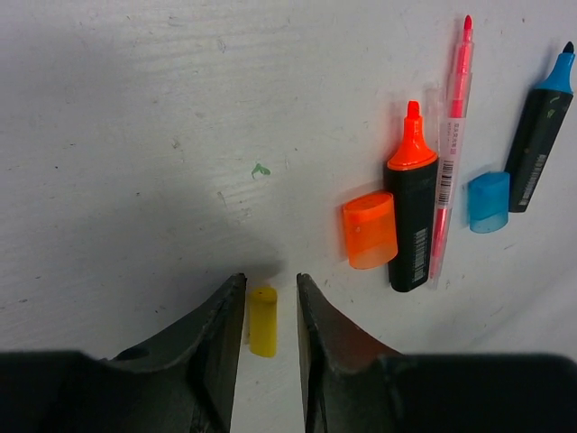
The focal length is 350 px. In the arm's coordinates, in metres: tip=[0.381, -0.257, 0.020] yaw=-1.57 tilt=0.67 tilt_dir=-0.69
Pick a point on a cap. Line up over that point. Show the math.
Cap: at (367, 216)
Where the gripper would land: (266, 268)
Gap right in the image ~ 0.044 m
Gap up in the image ~ 0.022 m
Image right, in the arm's axes = (cos(yaw), sin(yaw)) = (cos(-1.57), sin(-1.57)) = (0.001, -1.000)
Image up, in the arm's axes = (-sin(yaw), cos(yaw)) = (1.000, 0.001)
Move = gap right * image right + gap up * image up = 0.044 * (0.001, -1.000) + 0.022 * (1.000, 0.001) = (0.022, -0.044) m
New position = tip + move = (0.381, -0.257) + (0.022, -0.044) = (0.403, -0.301) m
Length of the move = sqrt(0.022**2 + (-0.044)**2) = 0.049 m
Lined up already (within 0.02 m)? 0.049 >= 0.02, so no
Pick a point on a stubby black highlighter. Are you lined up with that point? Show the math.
Stubby black highlighter: at (550, 98)
Where the gripper would land: (266, 268)
Gap right in the image ~ 0.170 m
Gap up in the image ~ 0.074 m
Image right, in the arm's axes = (cos(yaw), sin(yaw)) = (cos(-1.57), sin(-1.57)) = (0.001, -1.000)
Image up, in the arm's axes = (-sin(yaw), cos(yaw)) = (1.000, 0.001)
Move = gap right * image right + gap up * image up = 0.170 * (0.001, -1.000) + 0.074 * (1.000, 0.001) = (0.074, -0.170) m
New position = tip + move = (0.381, -0.257) + (0.074, -0.170) = (0.455, -0.427) m
Length of the move = sqrt(0.074**2 + (-0.170)**2) = 0.185 m
Lined up (within 0.02 m)? 0.185 >= 0.02, so no
